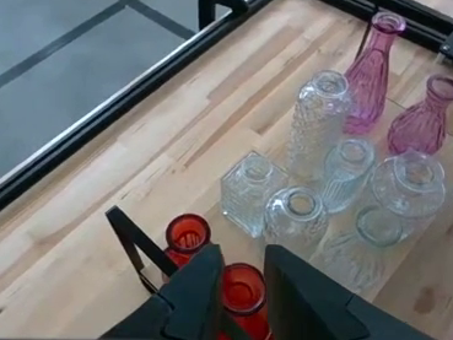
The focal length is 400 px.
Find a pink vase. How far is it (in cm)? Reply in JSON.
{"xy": [368, 71], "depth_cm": 44.8}
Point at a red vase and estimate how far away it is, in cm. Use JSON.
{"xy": [242, 276], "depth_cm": 32.2}
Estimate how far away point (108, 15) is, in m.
2.150
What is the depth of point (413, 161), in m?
0.374
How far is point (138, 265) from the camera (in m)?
0.419
